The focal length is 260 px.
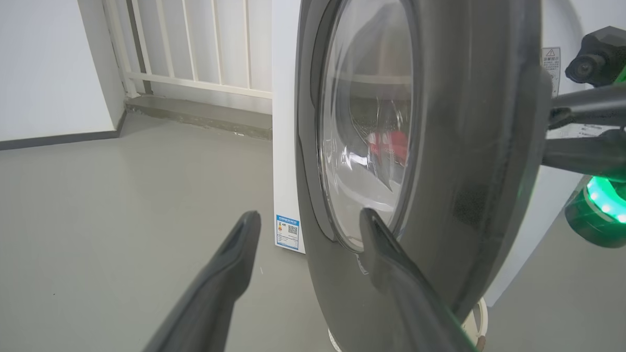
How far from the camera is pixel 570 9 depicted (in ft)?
1.015

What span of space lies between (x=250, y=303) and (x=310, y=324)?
0.136 m

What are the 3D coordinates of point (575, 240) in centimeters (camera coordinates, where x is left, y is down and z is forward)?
(-103.9, 25.4, 92.5)

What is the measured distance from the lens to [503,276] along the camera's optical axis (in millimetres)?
496

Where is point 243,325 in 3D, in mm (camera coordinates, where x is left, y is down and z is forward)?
(140, 302, 494)

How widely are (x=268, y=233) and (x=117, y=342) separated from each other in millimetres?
387

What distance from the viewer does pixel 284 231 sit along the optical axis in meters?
0.655

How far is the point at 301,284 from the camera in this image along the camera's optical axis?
59.4 centimetres

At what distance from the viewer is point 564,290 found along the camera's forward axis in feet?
2.297

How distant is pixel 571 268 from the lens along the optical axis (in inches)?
31.05

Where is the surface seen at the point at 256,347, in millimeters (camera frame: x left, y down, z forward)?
(108, 328, 465)

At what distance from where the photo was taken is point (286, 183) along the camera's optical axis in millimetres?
586

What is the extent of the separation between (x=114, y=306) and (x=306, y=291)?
390 millimetres

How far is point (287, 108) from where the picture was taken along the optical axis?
50.0cm

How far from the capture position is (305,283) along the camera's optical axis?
0.595 meters

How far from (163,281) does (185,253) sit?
0.082 metres
